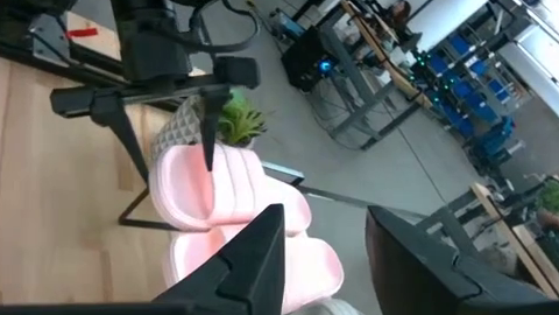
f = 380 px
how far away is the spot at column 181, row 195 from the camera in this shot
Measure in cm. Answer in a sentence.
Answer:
The camera is separated from the spot at column 181, row 195 by 37.6cm.
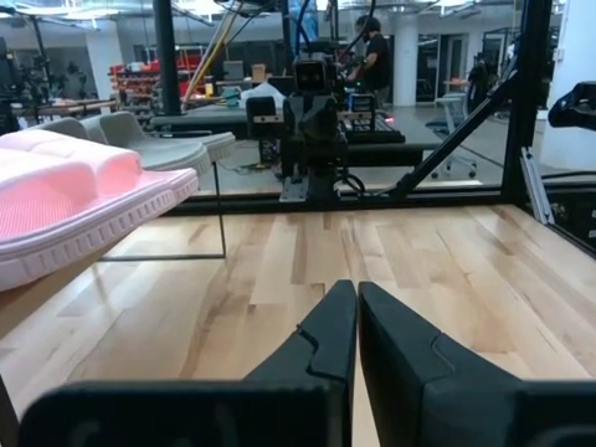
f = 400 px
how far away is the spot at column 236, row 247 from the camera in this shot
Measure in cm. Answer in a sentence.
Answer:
The camera is separated from the spot at column 236, row 247 by 71.8cm.
